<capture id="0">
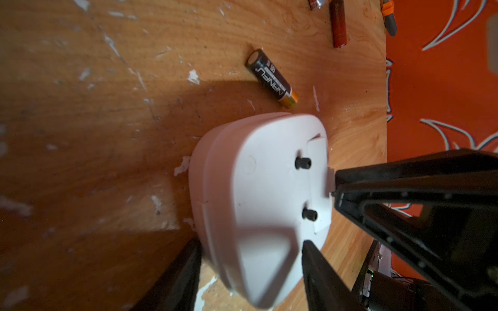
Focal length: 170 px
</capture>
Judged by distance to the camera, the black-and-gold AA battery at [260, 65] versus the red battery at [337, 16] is closer.
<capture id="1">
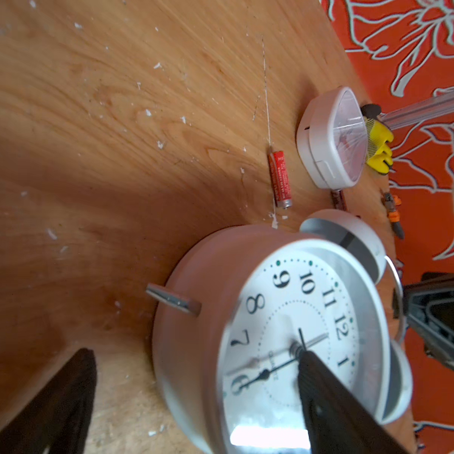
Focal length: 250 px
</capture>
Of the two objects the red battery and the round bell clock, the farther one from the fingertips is the red battery.
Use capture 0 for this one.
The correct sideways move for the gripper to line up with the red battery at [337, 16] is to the right.
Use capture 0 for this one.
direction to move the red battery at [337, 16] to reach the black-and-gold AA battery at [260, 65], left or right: left
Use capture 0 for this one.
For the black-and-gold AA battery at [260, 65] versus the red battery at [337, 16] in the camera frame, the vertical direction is down.
